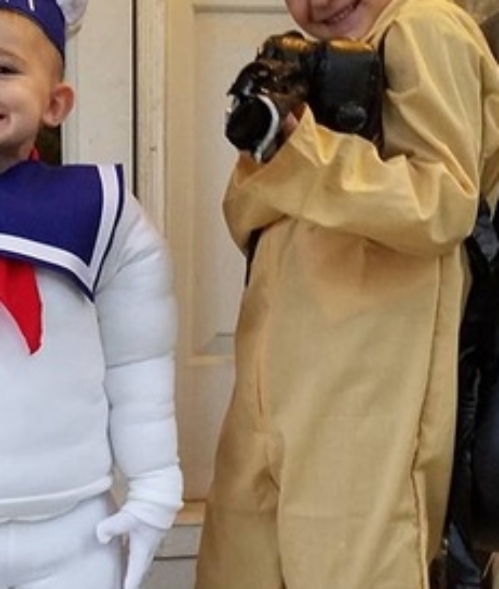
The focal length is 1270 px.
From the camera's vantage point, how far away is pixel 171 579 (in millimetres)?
2538

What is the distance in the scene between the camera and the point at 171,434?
1.63 m

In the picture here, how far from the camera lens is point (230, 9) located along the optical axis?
2.68 meters

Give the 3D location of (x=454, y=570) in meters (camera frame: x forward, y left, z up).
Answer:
(1.70, -0.27, -0.37)

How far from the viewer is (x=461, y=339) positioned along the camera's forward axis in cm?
171

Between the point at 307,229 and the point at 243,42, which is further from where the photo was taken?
the point at 243,42

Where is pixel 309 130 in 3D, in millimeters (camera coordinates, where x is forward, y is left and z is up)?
(1495, -69, 188)

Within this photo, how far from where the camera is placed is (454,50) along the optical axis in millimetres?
1583

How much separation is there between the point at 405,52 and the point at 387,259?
0.85 ft

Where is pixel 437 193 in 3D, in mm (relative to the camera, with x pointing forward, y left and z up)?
(1526, -219, 118)

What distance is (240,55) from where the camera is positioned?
8.89 ft

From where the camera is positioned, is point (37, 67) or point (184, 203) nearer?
point (37, 67)

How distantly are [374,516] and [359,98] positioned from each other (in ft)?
1.74

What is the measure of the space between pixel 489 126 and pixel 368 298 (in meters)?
0.26

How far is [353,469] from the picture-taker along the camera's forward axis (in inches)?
65.1

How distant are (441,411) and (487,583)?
2.65 feet

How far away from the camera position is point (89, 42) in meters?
2.53

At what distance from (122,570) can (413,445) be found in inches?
16.2

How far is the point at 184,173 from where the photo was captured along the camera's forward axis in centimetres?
269

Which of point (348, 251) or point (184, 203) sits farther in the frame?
point (184, 203)

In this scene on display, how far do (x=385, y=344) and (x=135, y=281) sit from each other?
0.33m
